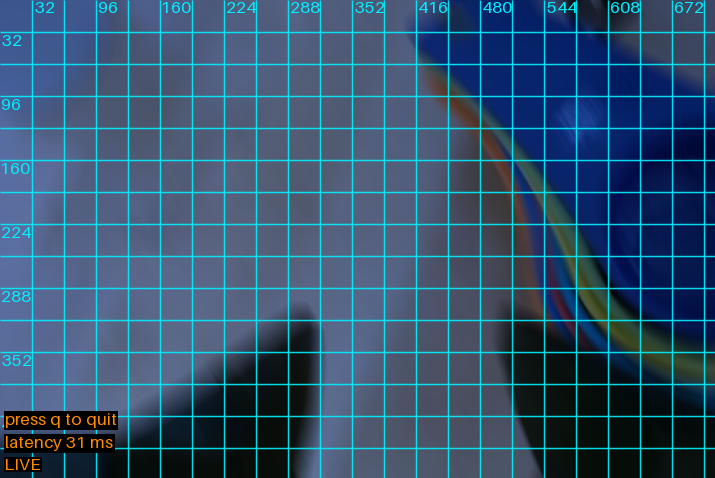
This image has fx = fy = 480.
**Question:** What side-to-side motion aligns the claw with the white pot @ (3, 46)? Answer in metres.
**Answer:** Left by 0.183 m

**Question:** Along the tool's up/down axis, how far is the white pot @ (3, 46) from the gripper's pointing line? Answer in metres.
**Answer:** Up by 0.073 m

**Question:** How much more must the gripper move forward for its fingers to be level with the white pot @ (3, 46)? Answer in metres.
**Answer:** About 0.147 m

